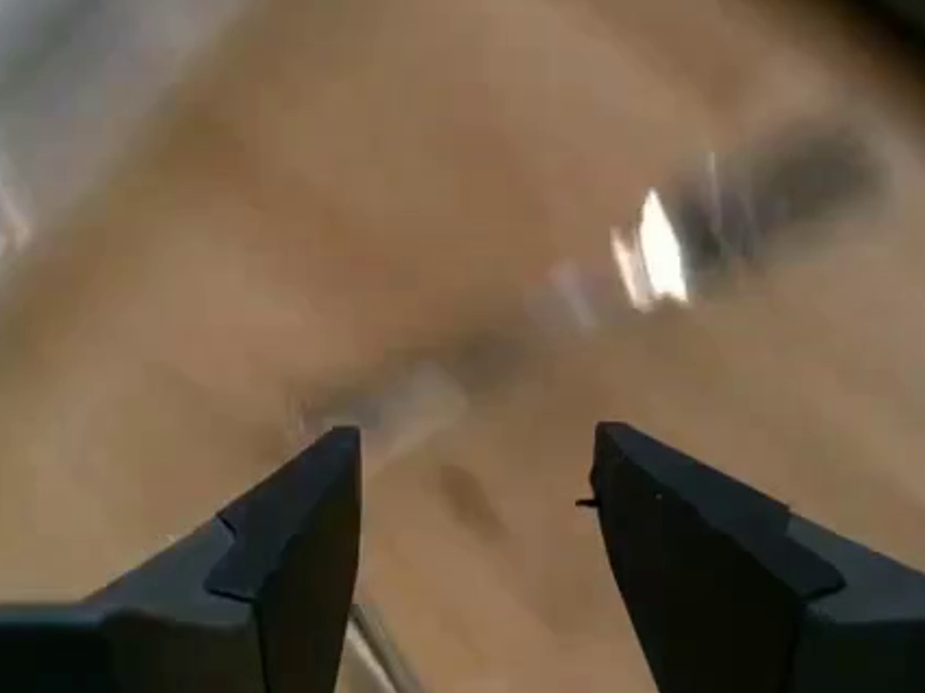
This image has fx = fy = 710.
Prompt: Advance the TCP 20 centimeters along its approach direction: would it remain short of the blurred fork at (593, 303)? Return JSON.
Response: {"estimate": false}

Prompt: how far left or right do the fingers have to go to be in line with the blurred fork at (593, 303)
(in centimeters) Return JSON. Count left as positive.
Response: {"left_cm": -4.5}

